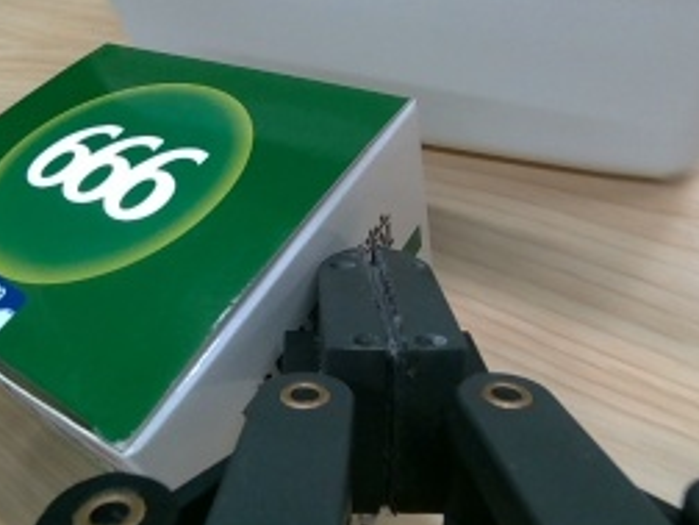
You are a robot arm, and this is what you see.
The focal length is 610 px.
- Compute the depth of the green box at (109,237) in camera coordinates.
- Roughly 4.3 in.
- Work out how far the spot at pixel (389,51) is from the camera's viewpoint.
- Roughly 7.4 in.
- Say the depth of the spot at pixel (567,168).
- Roughly 7.8 in.
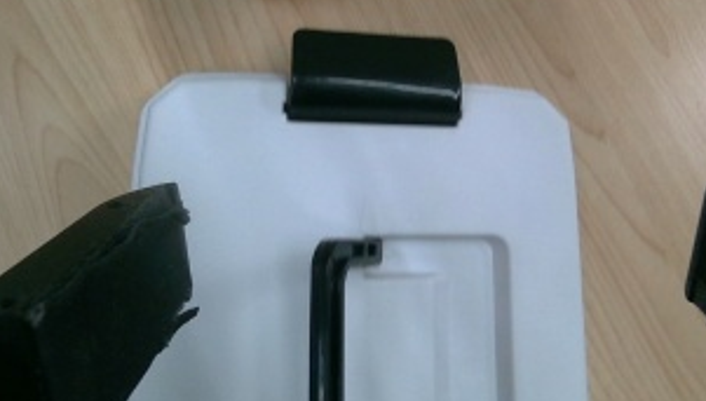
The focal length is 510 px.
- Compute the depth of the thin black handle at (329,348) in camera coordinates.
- Roughly 7.4 in.
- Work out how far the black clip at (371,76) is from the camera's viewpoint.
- Roughly 7.7 in.
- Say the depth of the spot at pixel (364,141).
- Roughly 8.2 in.
